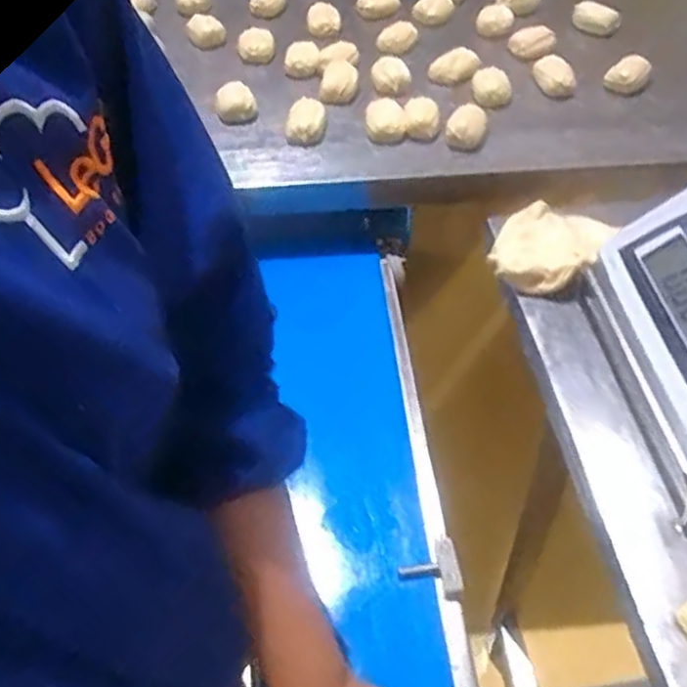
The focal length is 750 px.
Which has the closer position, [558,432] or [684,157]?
[558,432]

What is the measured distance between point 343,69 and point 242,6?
0.262 m

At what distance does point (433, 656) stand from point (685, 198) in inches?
16.03

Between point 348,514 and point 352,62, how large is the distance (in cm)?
59.0

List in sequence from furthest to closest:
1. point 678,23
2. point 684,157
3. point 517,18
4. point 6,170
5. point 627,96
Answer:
point 678,23
point 517,18
point 627,96
point 684,157
point 6,170

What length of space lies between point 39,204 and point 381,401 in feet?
1.764

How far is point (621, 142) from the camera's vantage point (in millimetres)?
843

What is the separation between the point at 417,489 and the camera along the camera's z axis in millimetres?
693

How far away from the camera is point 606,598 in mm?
1185

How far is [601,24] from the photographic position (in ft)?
3.410

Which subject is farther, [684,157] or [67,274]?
[684,157]

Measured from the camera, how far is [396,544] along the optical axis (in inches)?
26.29

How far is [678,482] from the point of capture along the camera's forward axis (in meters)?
0.487

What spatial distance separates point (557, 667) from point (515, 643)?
0.909 feet

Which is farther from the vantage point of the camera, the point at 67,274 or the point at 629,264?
the point at 629,264

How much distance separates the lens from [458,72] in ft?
3.141

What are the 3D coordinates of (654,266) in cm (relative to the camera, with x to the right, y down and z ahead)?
(22.6, -5.6, 54.6)

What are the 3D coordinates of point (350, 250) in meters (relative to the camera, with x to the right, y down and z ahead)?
(0.008, -0.108, 0.879)

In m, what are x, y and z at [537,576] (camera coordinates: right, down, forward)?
(0.313, 0.374, 1.217)

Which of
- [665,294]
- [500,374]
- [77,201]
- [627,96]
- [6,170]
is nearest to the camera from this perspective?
[6,170]

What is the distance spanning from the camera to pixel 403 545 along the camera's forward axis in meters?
0.666

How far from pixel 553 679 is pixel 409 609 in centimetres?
90.4

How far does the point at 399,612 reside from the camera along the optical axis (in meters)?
0.641
